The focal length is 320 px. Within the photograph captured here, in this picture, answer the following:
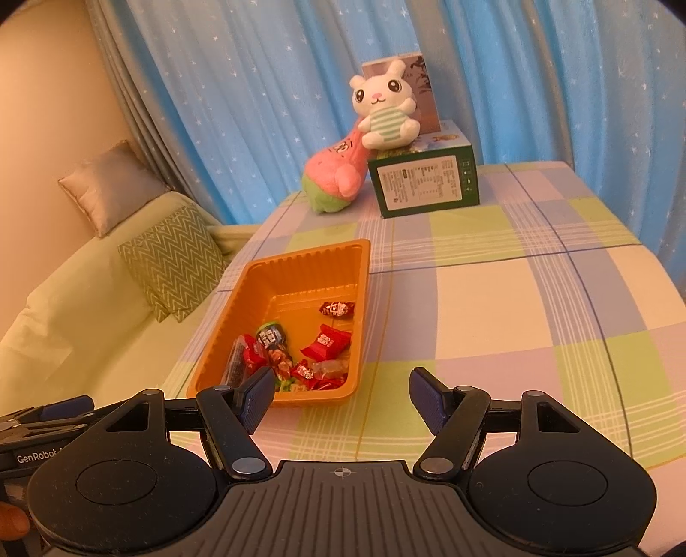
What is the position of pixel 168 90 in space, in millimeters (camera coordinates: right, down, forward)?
(-753, -900, 1031)

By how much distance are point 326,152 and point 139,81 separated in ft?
3.838

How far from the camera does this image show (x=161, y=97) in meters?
1.099

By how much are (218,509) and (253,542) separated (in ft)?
0.037

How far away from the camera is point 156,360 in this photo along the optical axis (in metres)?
1.057

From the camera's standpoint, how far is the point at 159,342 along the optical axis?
113.4 centimetres

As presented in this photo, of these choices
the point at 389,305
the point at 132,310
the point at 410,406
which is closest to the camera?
the point at 410,406

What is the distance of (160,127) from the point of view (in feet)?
3.890

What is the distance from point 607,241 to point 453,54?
545 millimetres

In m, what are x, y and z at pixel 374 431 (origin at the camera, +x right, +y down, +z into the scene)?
(0.034, 0.141, 0.318)

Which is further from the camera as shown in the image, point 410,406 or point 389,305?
point 389,305

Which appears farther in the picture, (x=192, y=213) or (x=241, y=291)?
(x=192, y=213)

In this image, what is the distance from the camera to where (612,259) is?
36.4 cm

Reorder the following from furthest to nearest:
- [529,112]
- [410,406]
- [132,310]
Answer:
[132,310] > [529,112] > [410,406]

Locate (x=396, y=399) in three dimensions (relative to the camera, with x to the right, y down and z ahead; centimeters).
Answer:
(6.0, 11.3, 33.8)

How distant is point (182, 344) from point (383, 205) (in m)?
0.903

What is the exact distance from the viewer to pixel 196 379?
358mm

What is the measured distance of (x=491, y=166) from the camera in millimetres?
702

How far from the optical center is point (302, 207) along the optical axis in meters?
0.812

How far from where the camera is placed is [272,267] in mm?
518

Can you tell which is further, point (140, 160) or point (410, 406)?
point (140, 160)

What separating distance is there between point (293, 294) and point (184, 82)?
1.180 meters

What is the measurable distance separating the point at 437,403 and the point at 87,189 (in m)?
1.632
